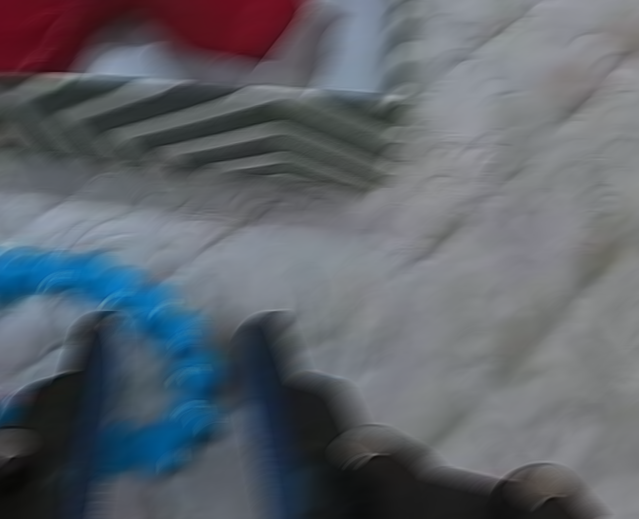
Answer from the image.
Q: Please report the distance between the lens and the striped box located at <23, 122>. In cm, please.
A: 12.1 centimetres
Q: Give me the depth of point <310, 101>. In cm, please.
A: 10.7 centimetres
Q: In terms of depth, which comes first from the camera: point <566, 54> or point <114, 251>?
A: point <114, 251>
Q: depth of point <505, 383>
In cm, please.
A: 12.9 centimetres
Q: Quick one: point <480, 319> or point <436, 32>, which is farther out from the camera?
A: point <436, 32>
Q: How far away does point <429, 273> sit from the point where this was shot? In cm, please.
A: 13.8 centimetres
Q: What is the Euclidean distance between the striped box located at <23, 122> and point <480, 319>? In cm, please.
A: 11.6 centimetres
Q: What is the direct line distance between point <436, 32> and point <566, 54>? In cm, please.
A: 4.3 centimetres
